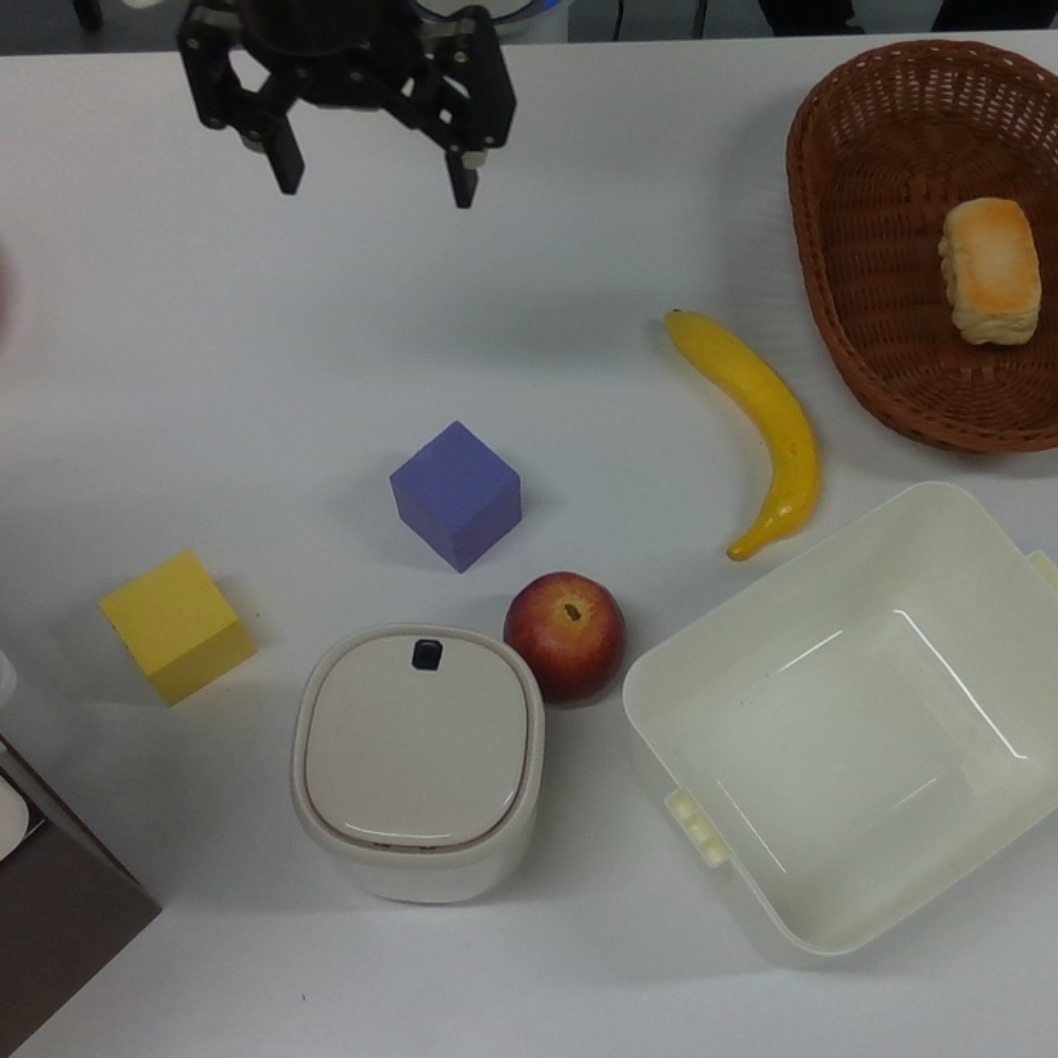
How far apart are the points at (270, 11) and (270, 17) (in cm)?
0.3
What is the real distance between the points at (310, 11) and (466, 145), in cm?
10.7
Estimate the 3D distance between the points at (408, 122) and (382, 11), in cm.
6.1
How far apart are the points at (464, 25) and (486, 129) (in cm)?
4.9
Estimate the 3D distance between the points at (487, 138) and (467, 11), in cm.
5.6
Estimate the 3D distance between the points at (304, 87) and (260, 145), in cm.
6.6
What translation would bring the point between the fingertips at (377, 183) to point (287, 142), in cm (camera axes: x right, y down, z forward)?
-4.3, -1.8, -1.0
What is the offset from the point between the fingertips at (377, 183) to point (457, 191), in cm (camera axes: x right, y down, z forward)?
4.2, 1.0, -2.3
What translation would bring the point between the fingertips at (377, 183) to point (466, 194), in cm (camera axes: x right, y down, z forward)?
4.6, 1.0, -1.6
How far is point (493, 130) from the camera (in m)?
0.623
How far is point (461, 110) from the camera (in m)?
0.638
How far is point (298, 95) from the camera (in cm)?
61.8
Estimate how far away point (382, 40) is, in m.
0.589
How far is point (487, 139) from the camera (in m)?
0.627
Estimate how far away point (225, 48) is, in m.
0.618
